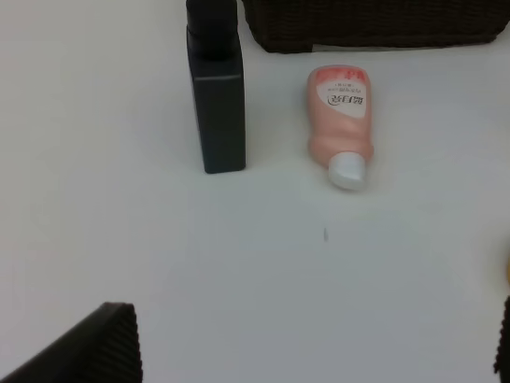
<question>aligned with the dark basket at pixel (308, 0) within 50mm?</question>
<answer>Yes</answer>
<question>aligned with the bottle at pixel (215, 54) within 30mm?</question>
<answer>No</answer>
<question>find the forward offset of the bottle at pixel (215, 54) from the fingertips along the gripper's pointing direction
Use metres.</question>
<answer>0.270m</answer>
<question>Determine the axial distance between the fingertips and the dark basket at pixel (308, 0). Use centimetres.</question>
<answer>39.3cm</answer>
